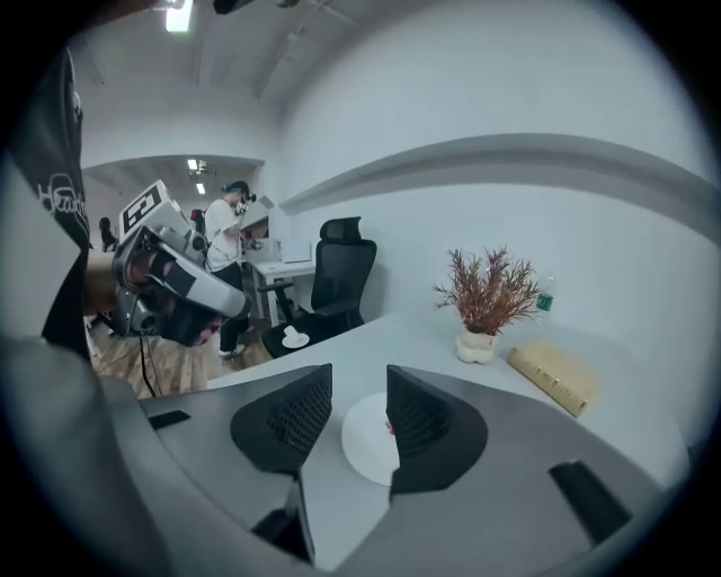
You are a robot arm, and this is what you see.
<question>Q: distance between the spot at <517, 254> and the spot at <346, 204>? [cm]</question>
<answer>122.6 centimetres.</answer>
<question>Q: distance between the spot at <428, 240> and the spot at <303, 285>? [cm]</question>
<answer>164.3 centimetres.</answer>
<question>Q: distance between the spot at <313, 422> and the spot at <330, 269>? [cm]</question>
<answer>116.1 centimetres.</answer>
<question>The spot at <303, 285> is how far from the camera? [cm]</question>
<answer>209.1 centimetres.</answer>
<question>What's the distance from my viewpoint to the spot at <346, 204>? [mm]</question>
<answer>1337 millimetres.</answer>
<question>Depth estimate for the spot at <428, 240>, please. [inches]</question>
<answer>35.1 inches.</answer>
